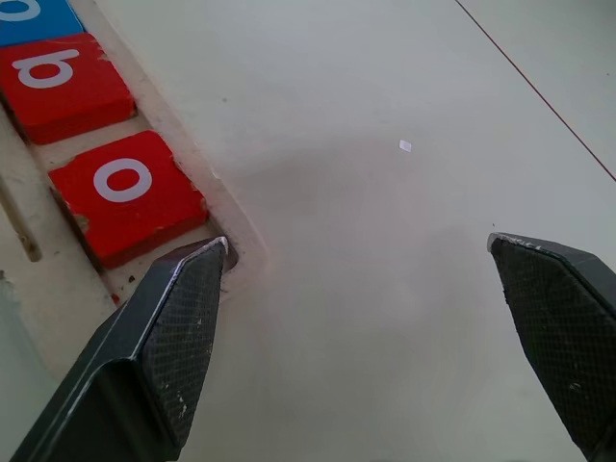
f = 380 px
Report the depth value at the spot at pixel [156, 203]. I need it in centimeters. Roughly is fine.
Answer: 11
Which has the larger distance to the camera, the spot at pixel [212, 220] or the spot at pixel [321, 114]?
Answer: spot at pixel [321, 114]
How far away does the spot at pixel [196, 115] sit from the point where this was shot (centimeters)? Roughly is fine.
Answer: 13
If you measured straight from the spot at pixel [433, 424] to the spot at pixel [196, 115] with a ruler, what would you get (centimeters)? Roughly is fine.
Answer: 12
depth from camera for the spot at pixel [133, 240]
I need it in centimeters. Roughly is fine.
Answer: 10
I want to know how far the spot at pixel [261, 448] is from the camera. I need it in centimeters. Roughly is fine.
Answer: 9
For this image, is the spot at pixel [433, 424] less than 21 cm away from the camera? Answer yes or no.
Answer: yes
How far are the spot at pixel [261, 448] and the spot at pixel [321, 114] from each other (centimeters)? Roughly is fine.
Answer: 11
